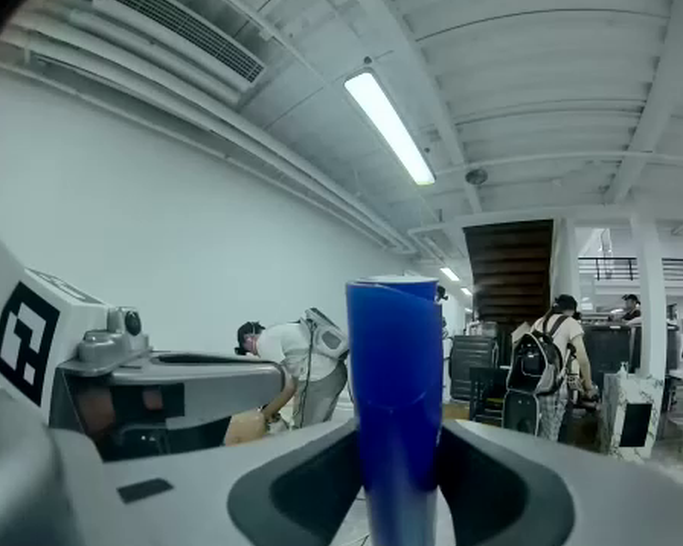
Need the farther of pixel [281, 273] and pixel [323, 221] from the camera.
Pixel [323, 221]

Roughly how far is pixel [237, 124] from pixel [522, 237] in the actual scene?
11.8 ft

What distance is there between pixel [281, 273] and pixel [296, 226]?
2.0 ft

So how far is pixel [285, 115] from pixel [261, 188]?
2.6 ft

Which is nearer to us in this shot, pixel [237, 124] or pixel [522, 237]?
Pixel [237, 124]

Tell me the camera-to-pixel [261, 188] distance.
8.2 ft

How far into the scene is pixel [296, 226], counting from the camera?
9.2 ft

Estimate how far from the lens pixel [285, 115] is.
6.6 ft

